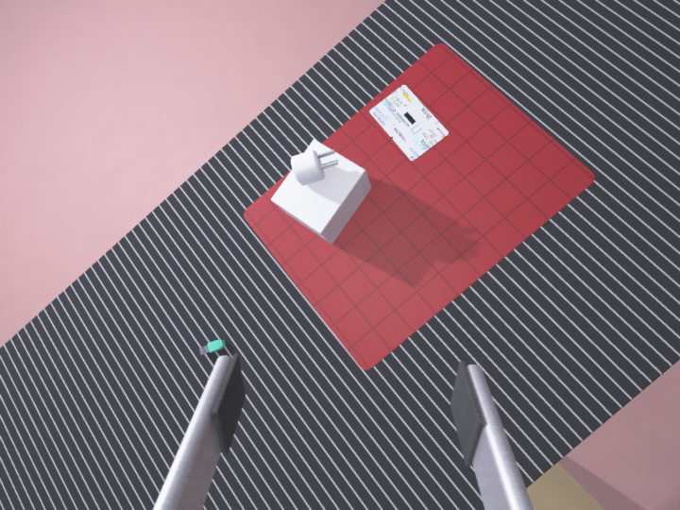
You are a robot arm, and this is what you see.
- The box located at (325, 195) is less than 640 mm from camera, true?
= Yes.
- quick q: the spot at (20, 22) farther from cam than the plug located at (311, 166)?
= Yes.
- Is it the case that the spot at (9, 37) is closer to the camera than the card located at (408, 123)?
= No.
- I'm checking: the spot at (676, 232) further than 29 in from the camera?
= No.
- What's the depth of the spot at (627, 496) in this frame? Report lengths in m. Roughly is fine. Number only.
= 1.03
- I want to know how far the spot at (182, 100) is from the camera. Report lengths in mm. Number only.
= 1543
